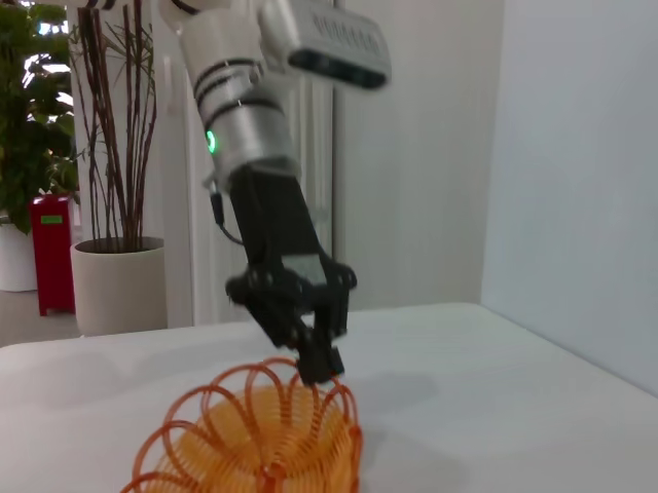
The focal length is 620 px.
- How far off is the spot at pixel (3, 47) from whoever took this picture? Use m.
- The spot at pixel (3, 47) sits about 2.67 m away.
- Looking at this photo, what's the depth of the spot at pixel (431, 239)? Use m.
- About 1.22 m.
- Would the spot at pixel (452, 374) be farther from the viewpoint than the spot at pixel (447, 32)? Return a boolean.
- false
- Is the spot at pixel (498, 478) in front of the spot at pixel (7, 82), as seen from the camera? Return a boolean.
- true
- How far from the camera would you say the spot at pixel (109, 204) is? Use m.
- I'd say 2.24 m.
